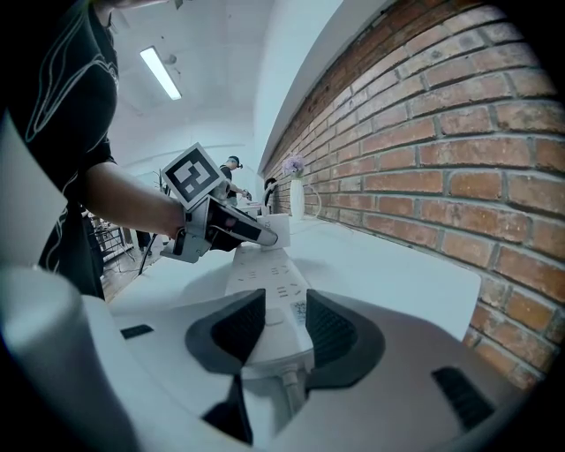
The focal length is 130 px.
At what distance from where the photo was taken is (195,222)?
0.506ft

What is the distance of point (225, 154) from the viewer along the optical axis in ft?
8.552

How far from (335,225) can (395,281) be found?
38.6 centimetres

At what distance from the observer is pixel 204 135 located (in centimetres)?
237.8

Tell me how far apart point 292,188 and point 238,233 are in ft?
1.723

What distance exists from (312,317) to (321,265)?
15.3 centimetres

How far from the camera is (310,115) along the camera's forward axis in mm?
627

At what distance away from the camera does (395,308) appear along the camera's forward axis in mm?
113

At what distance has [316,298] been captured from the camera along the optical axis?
9.1 cm

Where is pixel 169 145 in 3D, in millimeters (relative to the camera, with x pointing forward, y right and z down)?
(2203, -2580, -1828)

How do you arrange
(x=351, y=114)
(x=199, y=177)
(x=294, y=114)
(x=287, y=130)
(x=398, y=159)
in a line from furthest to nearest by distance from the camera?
(x=287, y=130)
(x=294, y=114)
(x=351, y=114)
(x=398, y=159)
(x=199, y=177)

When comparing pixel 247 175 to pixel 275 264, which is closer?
pixel 275 264

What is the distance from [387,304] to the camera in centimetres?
12.3

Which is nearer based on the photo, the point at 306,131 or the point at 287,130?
the point at 306,131

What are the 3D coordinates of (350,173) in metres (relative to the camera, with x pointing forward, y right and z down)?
(0.432, 0.245, -0.188)

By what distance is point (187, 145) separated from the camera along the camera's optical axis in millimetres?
2331

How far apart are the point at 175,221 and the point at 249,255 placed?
0.124 metres
